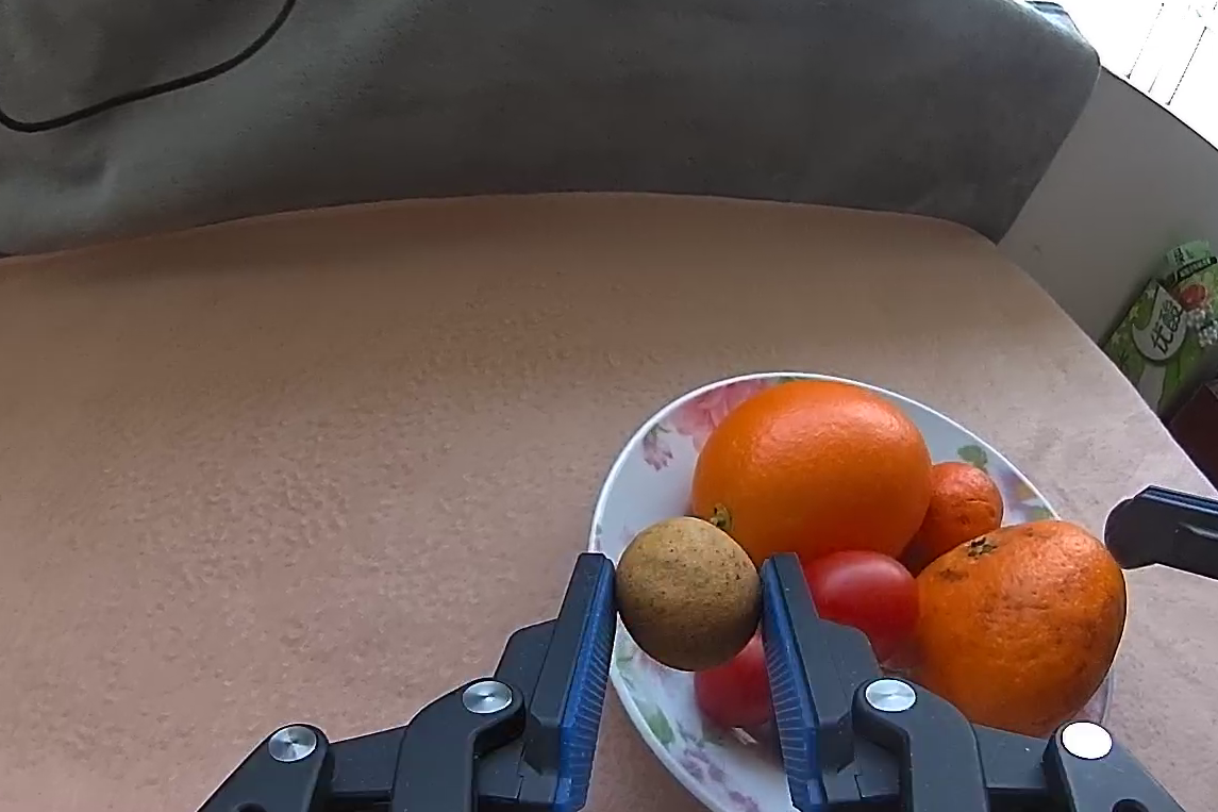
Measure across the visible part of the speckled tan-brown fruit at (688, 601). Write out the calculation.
Actual size ≈ 2.9 cm
Endpoints: (688, 517), (688, 669)
Size in the image = 669 − 517 = 152 px
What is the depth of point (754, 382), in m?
0.239
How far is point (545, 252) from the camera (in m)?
0.299
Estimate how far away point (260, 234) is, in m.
0.248
